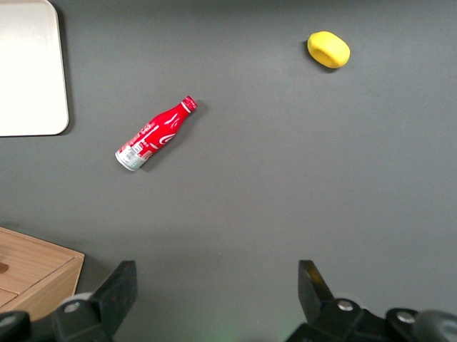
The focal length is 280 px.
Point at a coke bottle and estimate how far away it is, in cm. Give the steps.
Pixel: (156, 135)
Edges: (121, 165), (194, 100)
Apparent span = √((194 - 121)² + (165 - 100)²) = 98 px
Actual span ≈ 19.4 cm
Distance from the camera = focal length × actual span / apparent span = 280 × 19.4 / 98 = 55.4 cm
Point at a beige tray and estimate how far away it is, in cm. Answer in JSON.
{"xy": [28, 71], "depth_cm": 56.1}
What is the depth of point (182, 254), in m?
0.60
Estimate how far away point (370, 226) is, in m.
0.59
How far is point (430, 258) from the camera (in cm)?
59.9
